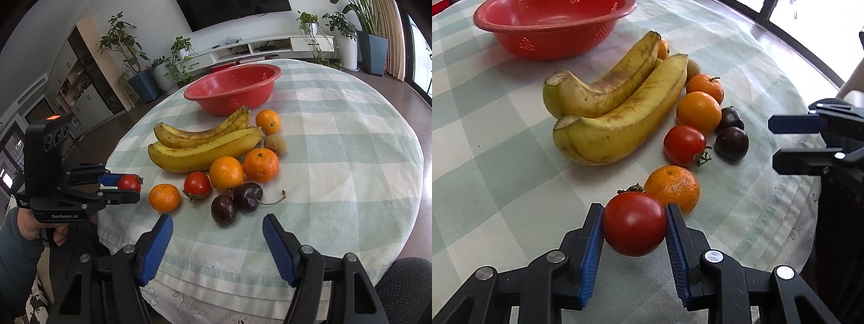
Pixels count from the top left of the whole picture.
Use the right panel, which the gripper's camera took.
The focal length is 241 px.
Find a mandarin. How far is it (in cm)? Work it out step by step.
Position in the image: (672, 189)
Edges: (650, 175), (698, 199)
Apparent span = sqrt((698 - 650)^2 + (199 - 175)^2) = 54 px
Real span: about 3.6 cm
Distance = focal length * real span / apparent span = 241 * 3.6 / 54 = 16.1 cm
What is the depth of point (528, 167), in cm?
17.0
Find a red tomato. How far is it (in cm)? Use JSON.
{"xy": [634, 229], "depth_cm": 10.1}
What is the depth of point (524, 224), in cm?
14.4
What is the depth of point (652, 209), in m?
0.107
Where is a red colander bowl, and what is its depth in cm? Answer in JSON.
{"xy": [556, 17], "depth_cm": 30.3}
